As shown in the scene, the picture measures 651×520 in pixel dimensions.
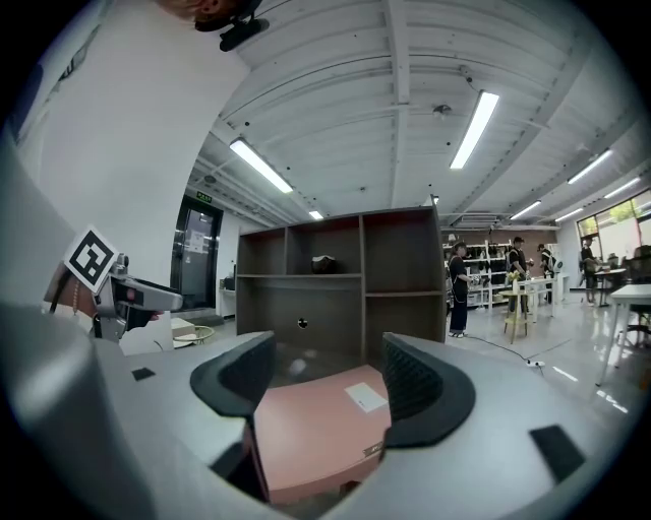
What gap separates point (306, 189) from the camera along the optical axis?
310.3 cm

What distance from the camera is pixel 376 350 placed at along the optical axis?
0.560 metres

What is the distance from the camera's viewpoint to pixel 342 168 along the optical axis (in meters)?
2.467

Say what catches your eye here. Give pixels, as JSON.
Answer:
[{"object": "pink folder", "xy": [315, 427]}]

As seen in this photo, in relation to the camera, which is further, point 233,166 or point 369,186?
point 369,186

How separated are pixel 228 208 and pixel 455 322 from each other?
532.3 cm

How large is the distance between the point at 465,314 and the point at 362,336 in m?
2.472

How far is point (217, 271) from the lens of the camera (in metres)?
3.193

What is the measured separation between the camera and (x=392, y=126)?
154.9cm

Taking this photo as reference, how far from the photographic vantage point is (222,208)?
130.87 inches

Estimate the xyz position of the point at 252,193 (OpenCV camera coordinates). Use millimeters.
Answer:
(-1597, -1374, 2933)

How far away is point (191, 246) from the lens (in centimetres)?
275.2

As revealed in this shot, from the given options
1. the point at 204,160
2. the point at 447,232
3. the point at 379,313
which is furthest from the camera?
the point at 447,232

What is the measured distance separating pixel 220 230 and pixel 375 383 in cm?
418.8

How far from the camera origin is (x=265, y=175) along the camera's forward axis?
1.944m

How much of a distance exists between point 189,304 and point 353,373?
3.928 meters

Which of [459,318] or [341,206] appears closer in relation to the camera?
[459,318]

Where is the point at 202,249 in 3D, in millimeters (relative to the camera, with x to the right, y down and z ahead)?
(-2905, -198, 2986)
